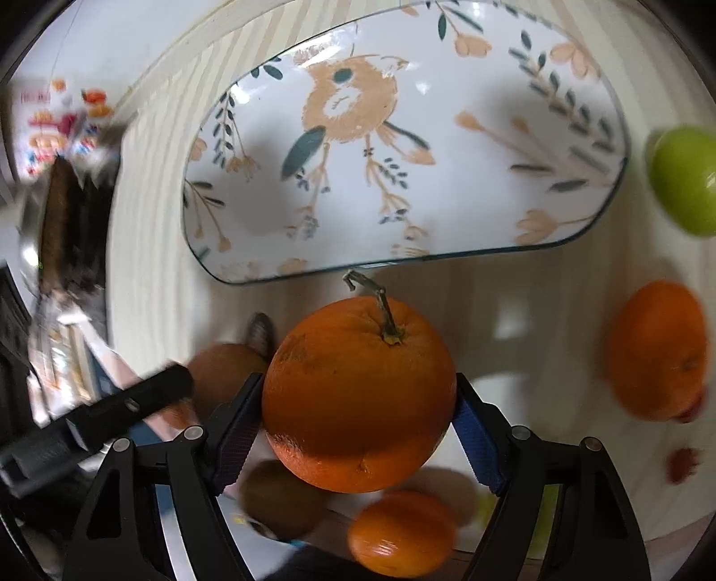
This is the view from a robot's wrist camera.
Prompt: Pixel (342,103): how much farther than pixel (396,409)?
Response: approximately 0.049 metres

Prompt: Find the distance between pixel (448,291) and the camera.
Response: approximately 0.119 metres

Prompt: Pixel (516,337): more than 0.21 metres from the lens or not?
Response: no

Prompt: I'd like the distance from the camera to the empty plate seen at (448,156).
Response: approximately 0.105 metres

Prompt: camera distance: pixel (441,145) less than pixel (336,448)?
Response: no

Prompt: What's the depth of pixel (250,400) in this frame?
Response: approximately 0.086 metres

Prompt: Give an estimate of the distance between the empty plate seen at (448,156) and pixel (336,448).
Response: approximately 0.122 metres

